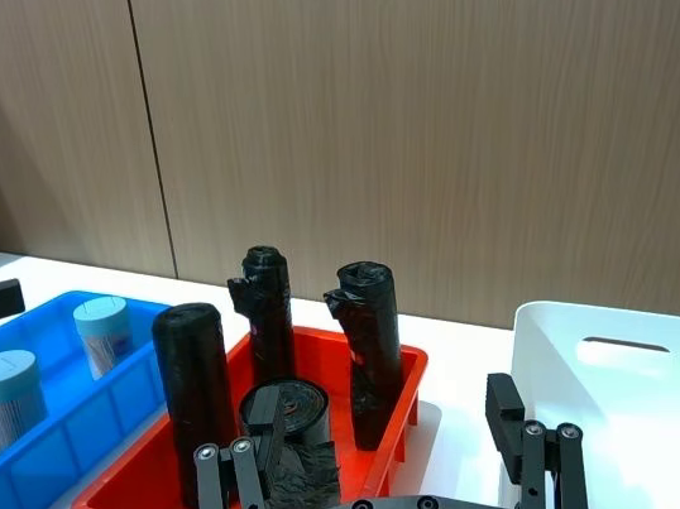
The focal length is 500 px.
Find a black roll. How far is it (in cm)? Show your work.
Location: (188, 339)
Opposite edges: (168, 410), (230, 401)
Span in pixels = √((230 − 168)² + (410 − 401)²) = 63 px
True span ≈ 4.2 cm
Depth = focal length × true span / span in pixels = 500 × 4.2 / 63 = 33.3 cm
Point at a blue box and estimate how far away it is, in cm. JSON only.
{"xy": [92, 414], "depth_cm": 40.6}
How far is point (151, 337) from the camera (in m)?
0.535
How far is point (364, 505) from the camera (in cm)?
10.5
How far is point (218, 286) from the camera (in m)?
0.734
